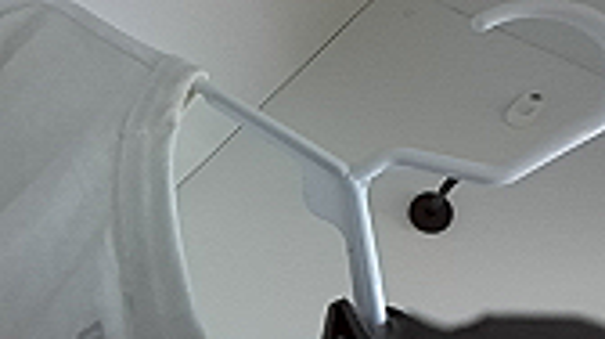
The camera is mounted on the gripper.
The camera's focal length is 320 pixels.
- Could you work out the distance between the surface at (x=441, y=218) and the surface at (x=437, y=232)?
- approx 0.015 m
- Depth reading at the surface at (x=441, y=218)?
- The depth is 0.320 m.
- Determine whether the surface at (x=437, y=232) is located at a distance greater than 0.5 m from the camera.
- no
